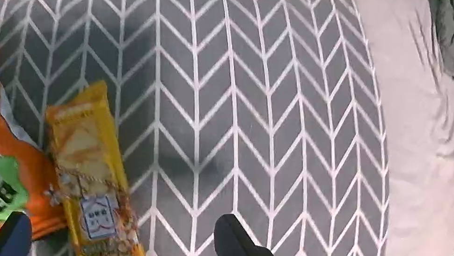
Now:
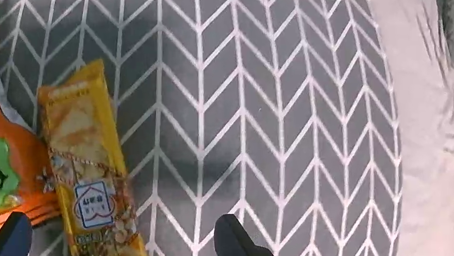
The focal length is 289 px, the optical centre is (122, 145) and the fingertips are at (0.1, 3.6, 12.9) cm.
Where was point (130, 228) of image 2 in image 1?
[132, 238]
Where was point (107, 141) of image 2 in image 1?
[110, 159]
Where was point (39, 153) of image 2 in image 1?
[46, 169]
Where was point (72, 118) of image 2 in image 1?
[77, 138]
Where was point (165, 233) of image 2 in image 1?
[164, 243]
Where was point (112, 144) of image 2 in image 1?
[114, 162]
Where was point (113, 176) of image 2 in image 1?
[116, 191]
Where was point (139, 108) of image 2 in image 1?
[139, 126]
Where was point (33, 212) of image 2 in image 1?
[40, 224]
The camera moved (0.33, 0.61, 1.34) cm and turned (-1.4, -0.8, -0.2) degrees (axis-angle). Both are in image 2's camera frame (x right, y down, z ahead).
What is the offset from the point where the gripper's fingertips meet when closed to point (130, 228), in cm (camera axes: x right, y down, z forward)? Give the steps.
In image 1: (132, 238)
Lens distortion: small
Without the rotation = (132, 238) rotated by (1.4, 0.8, 0.2) degrees = (136, 230)
Disparity in x = 136 − 130 = 6 px, too small to triangulate
Estimated depth ≈ 14.3 cm
Right of the camera = (x − centre x) × depth ÷ focal length = (130 − 122) × 14.3 ÷ 289 = 0.4 cm
Down from the camera = (y − centre y) × depth ÷ focal length = (228 − 145) × 14.3 ÷ 289 = 4.1 cm
Offset = (right, down, depth) − fingertips = (0.4, 4.1, 14.3) − (0.1, 3.6, 12.9) = (0.3, 0.5, 1.4) cm
Between the fingers? maybe
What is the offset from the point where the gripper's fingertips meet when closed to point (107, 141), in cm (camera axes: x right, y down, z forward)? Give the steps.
In image 1: (110, 159)
Lens distortion: small
Without the rotation = (110, 159) rotated by (1.4, 0.8, 0.2) degrees = (114, 152)
Disparity in y = 152 − 141 = 11 px
Pixels from centre = 152 − 145 = 7 px
Depth = (focal length × move down − pixels from centre × move ahead) ÷ disparity = (289 × 0.61 − 7 × 1.34) ÷ 11 = (176.29 − 9.38) ÷ 11 = 166.91 ÷ 11 = 15.2 cm
Right of the camera = (x − centre x) × depth ÷ focal length = (107 − 122) × 15.2 ÷ 289 = -0.8 cm
Down from the camera = (y − centre y) × depth ÷ focal length = (141 − 145) × 15.2 ÷ 289 = -0.2 cm
Offset = (right, down, depth) − fingertips = (-0.8, -0.2, 15.2) − (0.1, 3.6, 12.9) = (-0.9, -3.8, 2.3) cm
Between the fingers? no
